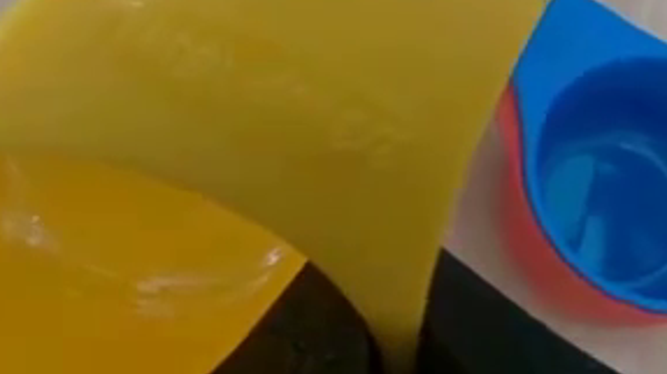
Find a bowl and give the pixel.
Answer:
(8, 284)

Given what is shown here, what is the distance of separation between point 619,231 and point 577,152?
0.101 feet

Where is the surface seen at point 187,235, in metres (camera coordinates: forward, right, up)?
(0.127, -0.025, -0.008)

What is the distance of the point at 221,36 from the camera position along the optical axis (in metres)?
0.063

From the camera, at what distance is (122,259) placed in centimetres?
12.8

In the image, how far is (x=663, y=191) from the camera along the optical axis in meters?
0.270

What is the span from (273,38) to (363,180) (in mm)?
15

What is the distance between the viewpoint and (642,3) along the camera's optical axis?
0.994ft

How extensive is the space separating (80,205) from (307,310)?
0.193 feet

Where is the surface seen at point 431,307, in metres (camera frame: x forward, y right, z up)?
(0.080, 0.010, -0.012)

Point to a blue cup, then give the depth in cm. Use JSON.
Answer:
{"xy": [658, 191], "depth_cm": 27.0}

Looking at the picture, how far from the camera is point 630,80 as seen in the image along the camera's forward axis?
248 millimetres

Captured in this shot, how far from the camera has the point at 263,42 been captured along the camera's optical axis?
6.3 cm

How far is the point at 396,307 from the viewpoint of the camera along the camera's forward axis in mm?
84

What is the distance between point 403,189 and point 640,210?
0.733 ft

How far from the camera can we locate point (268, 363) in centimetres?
6.8
